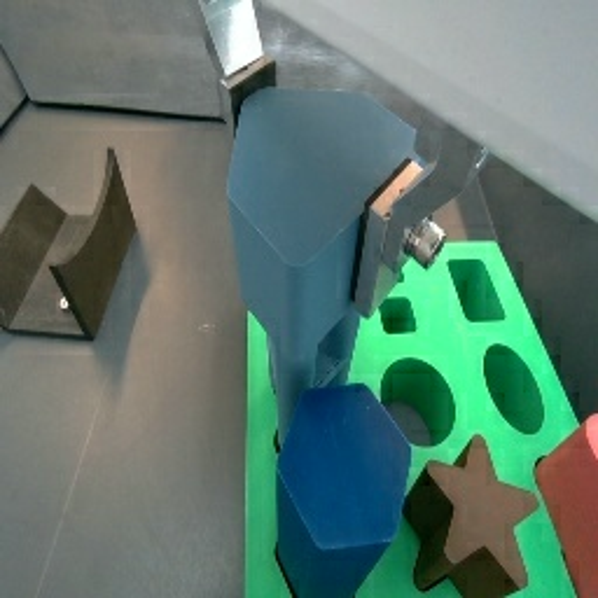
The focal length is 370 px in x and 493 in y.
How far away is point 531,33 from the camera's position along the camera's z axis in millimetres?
57

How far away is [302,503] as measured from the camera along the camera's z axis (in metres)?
0.12

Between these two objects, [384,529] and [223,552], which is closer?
[384,529]

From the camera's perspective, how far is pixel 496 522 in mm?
170

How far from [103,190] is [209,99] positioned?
0.22 m

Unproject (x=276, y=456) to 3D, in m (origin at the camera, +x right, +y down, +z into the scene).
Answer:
(-0.010, 0.076, 0.235)

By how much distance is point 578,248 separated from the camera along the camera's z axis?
0.31 metres

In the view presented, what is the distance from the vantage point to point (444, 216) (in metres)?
0.43

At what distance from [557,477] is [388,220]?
0.19 metres

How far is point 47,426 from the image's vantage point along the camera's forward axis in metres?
0.29

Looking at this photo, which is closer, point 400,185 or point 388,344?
point 400,185

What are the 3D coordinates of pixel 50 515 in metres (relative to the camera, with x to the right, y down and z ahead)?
(-0.174, 0.117, 0.260)

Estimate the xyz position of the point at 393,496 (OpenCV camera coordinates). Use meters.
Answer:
(0.035, 0.051, 0.126)

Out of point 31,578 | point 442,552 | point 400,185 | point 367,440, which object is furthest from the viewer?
point 31,578

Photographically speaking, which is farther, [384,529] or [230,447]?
[230,447]

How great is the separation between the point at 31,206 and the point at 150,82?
0.22 m

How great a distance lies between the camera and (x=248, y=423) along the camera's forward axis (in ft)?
0.80

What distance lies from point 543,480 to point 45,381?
1.245 feet

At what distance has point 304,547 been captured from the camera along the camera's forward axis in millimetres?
134

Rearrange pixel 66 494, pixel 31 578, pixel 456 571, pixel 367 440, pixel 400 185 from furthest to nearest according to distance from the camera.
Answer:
pixel 66 494 > pixel 31 578 > pixel 456 571 > pixel 367 440 > pixel 400 185

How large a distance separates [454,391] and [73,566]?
279 mm

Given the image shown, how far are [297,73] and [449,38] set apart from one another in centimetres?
47.7

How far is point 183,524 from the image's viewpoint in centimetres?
25.9
